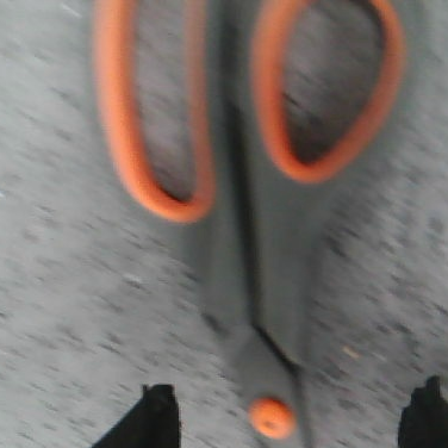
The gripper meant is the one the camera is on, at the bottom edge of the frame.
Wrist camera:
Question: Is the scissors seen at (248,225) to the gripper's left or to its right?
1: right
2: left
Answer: 2

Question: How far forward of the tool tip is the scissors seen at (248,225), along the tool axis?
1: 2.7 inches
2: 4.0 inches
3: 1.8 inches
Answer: 3

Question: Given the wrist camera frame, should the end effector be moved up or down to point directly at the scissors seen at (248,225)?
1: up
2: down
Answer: 1

